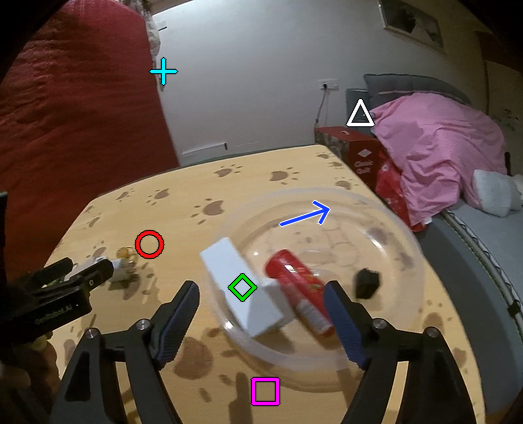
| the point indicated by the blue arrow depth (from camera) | 11.1in |
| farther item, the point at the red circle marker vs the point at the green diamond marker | the point at the red circle marker |
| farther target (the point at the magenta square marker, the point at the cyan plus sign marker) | the point at the cyan plus sign marker |
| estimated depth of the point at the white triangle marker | 52.7in |
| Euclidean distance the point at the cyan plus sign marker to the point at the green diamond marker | 71.6in |
